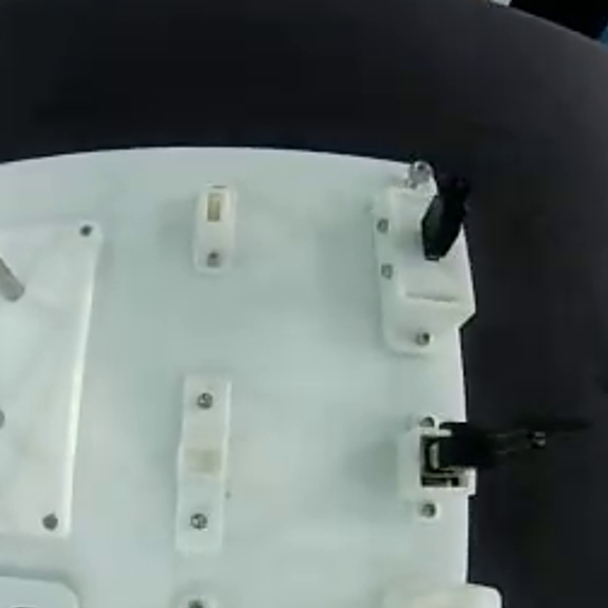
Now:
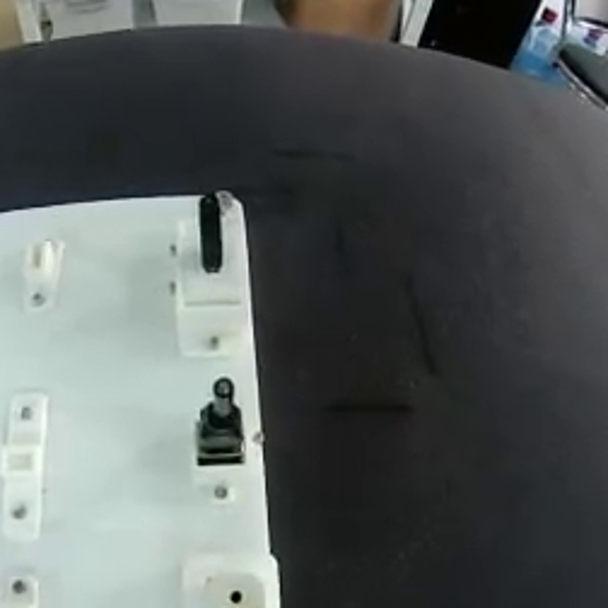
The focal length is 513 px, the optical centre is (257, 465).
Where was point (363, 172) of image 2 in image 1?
[540, 160]
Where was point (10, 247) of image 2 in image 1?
[170, 191]
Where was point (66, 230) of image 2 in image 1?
[237, 179]
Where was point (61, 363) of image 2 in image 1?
[245, 342]
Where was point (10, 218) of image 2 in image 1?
[162, 158]
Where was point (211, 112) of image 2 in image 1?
[378, 66]
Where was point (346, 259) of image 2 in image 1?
[535, 257]
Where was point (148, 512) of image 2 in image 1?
[349, 527]
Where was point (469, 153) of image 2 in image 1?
out of view
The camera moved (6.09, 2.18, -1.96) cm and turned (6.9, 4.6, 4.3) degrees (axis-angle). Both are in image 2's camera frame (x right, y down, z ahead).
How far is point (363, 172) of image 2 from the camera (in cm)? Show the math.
Match in image 1: (540, 160)
Lens distortion: too large to triangulate
Depth ≈ 25.5 cm
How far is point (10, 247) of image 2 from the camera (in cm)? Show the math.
Match in image 1: (170, 191)
Lens distortion: too large to triangulate
Depth ≈ 21.3 cm
